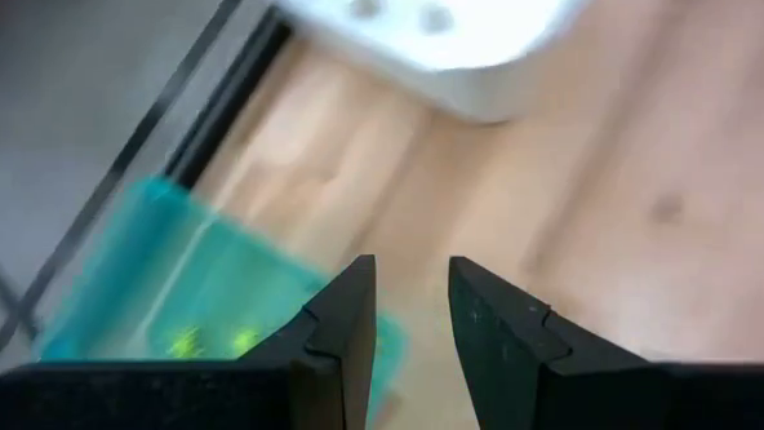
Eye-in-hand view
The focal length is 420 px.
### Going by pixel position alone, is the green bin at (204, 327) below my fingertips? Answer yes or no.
Yes

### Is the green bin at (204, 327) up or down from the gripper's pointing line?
Down

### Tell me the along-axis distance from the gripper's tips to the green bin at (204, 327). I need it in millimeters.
About 138 mm

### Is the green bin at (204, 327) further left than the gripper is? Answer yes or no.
Yes

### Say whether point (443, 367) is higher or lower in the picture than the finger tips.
Lower

